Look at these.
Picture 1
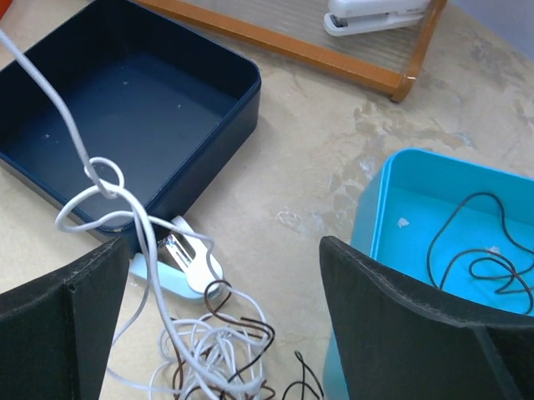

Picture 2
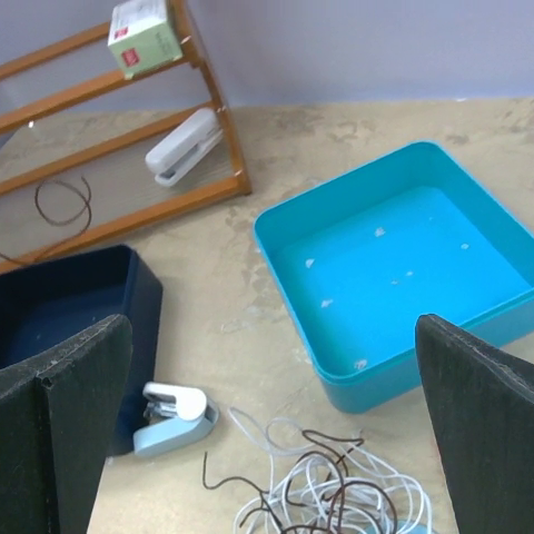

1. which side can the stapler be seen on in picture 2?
left
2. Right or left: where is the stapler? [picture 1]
right
